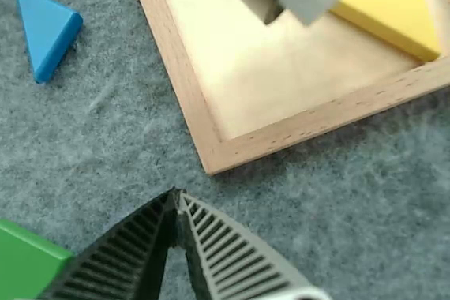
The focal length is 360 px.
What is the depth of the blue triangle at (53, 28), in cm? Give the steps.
Real size ≈ 2.4 cm
Edge pixels: (25, 35), (82, 22)
Apparent size = sqrt((82 - 25)^2 + (35 - 22)^2) = 58 px
Depth = focal length * real size / apparent size = 360 * 2.4 / 58 = 14.9 cm
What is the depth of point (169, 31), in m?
0.147
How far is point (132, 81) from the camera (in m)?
0.149
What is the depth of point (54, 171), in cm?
14.9
